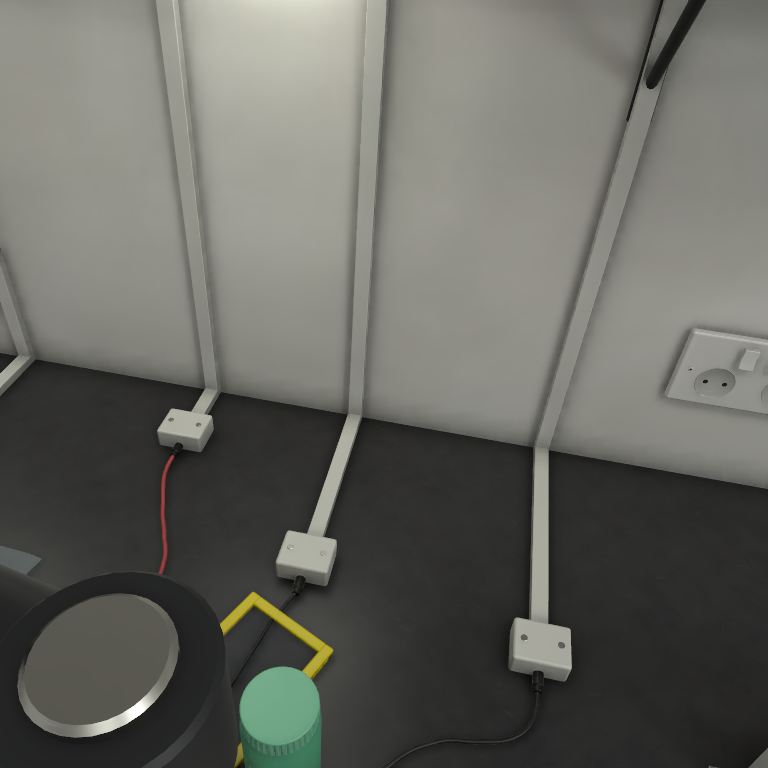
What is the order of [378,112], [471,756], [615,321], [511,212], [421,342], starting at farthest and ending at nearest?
[421,342], [615,321], [511,212], [378,112], [471,756]

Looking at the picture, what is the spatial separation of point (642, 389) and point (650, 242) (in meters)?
0.173

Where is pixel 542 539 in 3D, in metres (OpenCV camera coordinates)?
(0.160, 0.157, 0.695)

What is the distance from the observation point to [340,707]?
22.10 inches

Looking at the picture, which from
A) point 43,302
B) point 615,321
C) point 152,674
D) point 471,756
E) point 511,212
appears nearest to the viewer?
point 152,674

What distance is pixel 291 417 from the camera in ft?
2.698

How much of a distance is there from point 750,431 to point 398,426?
15.19 inches

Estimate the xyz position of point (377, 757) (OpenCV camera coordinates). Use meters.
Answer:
(-0.005, 0.290, 0.534)

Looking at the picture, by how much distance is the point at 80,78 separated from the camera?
63.3cm

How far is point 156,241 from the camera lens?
0.729 metres

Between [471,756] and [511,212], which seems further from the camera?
[511,212]

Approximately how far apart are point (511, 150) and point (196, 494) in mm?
460

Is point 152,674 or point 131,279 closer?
point 152,674

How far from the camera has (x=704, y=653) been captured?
2.036 ft

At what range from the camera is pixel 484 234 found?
0.655 metres

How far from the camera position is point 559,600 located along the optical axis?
2.142ft

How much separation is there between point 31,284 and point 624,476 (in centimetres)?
71.8

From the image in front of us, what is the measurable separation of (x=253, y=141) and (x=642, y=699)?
602 mm

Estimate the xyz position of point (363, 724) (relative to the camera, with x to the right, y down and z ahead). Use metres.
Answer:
(-0.016, 0.273, 0.552)

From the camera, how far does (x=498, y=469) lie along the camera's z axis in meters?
0.779

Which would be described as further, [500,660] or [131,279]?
[131,279]

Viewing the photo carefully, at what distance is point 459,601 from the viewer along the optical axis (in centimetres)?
64.5

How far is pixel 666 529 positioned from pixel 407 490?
0.908 ft
